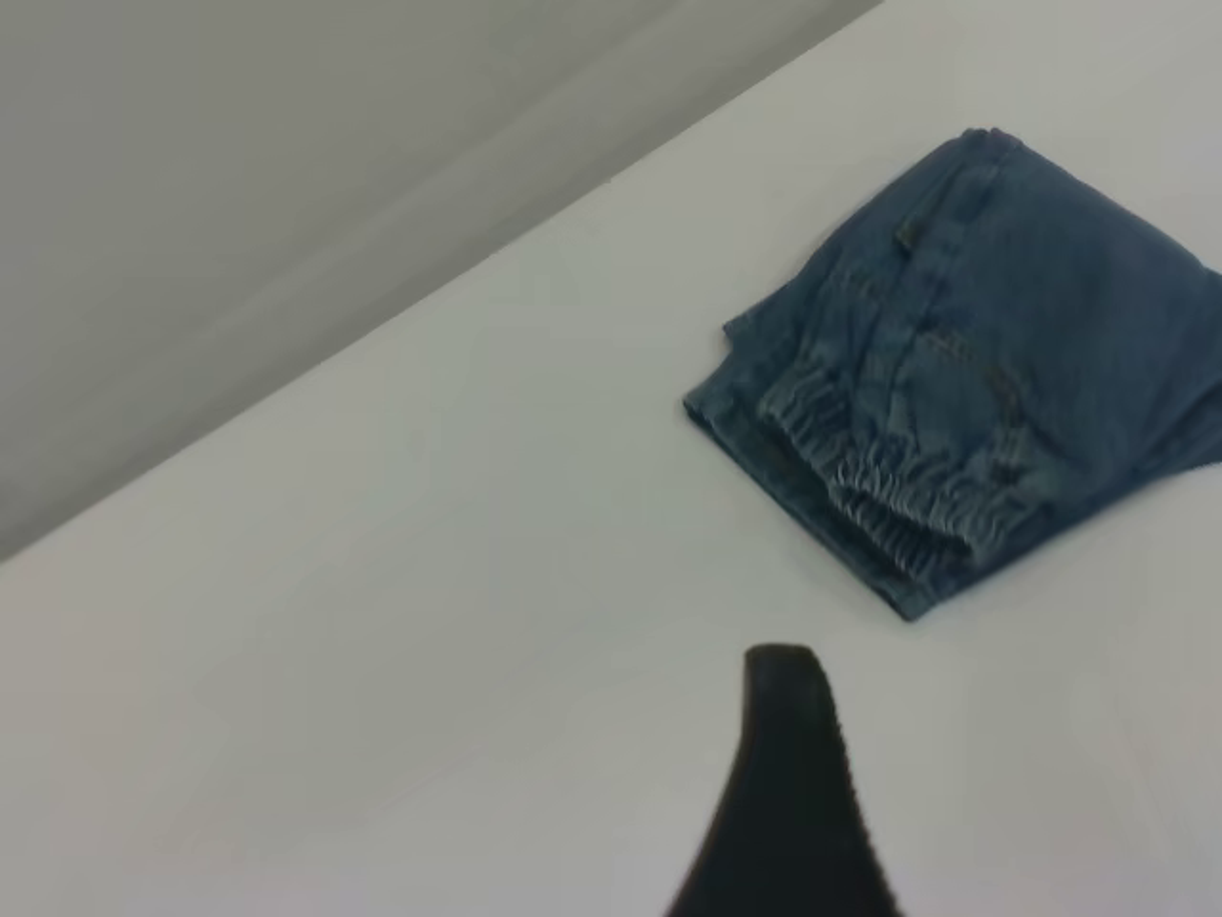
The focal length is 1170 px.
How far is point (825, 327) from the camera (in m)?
0.664
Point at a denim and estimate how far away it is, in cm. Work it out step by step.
Position in the image: (990, 358)
Opposite edges: (811, 532), (1157, 232)
Apparent span = √((1157 − 811)² + (532 − 232)²) = 458 px
Physical span ≈ 25.1 cm
Distance = focal length × physical span / apparent span = 1170 × 25.1 / 458 = 64.1 cm
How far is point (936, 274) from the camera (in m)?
0.658
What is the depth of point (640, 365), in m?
0.716
